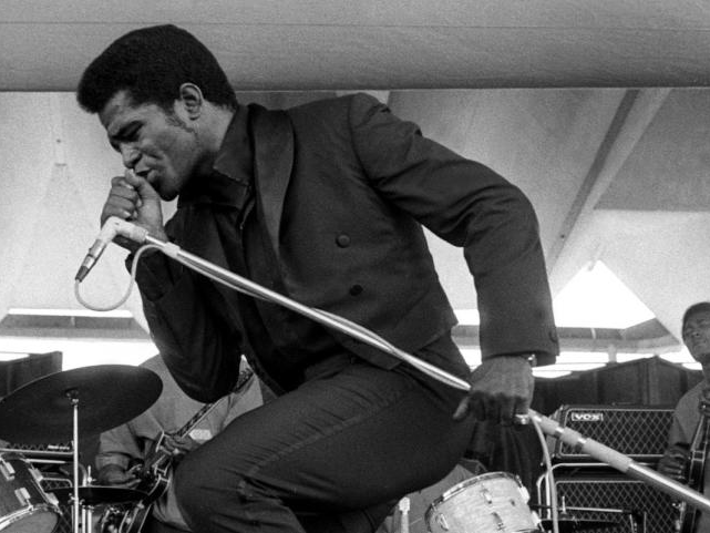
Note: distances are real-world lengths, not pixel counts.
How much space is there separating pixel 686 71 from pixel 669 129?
16.8ft

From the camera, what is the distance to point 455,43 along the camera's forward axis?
6.11 metres

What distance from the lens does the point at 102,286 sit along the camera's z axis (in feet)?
41.3

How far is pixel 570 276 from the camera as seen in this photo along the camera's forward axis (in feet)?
41.5

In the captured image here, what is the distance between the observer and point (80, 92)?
10.5 feet

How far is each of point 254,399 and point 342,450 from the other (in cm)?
501

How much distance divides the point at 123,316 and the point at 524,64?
7.39 metres

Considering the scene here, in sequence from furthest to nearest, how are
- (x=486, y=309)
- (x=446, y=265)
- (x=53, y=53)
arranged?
(x=446, y=265)
(x=53, y=53)
(x=486, y=309)

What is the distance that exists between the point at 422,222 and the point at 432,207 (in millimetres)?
57

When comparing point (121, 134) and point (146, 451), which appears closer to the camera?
point (121, 134)

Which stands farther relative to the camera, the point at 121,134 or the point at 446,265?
the point at 446,265

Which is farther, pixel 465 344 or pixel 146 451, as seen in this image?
pixel 465 344

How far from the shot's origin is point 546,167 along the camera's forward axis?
1171cm

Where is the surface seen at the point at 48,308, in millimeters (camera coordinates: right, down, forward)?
(-2703, 371, 12861)

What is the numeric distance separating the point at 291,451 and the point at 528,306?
1.75 feet

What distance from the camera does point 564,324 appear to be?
43.8ft

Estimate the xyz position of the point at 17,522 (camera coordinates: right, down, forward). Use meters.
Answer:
(-1.44, 1.09, 6.23)

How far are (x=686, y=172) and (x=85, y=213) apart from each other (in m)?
4.82

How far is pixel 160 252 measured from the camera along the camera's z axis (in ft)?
10.5

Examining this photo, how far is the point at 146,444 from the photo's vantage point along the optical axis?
772 cm

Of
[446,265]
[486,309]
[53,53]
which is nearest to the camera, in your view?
[486,309]

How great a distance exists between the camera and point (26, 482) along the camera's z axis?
6379 millimetres

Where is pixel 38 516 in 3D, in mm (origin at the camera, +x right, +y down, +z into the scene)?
(-1375, 1088, 6335)
